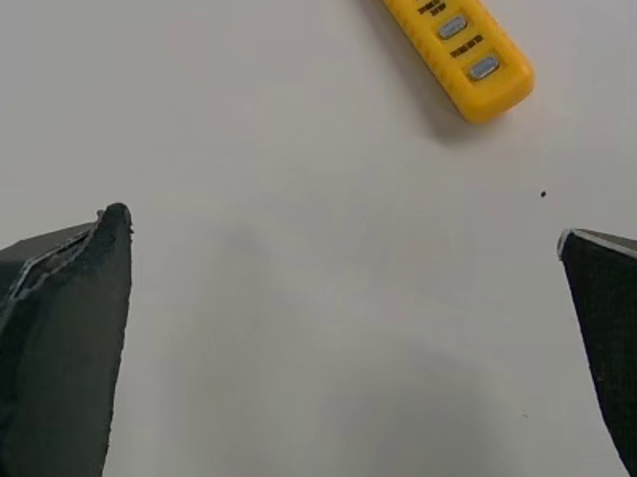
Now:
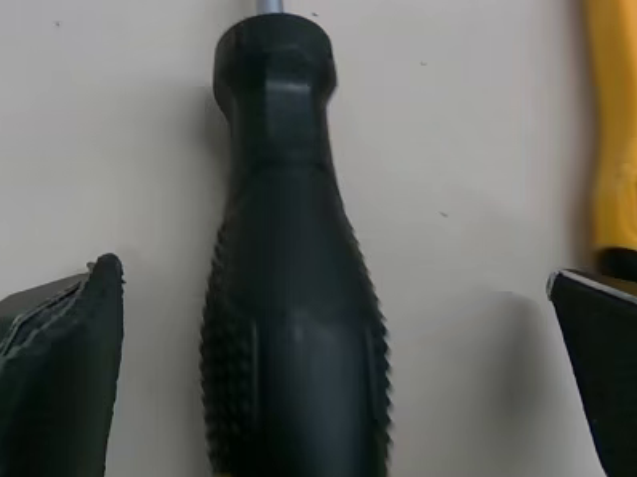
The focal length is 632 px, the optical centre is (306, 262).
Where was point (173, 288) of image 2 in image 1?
out of view
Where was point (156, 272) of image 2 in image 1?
out of view
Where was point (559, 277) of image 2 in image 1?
on the gripper
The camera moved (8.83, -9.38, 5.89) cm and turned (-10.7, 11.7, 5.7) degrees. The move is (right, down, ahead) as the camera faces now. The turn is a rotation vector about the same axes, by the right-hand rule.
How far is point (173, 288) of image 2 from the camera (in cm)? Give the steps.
In image 1: out of view, so can't triangulate
Estimated depth ≈ 9.9 cm
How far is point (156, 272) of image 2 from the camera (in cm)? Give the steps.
In image 1: out of view, so can't triangulate
Estimated depth ≈ 10.0 cm
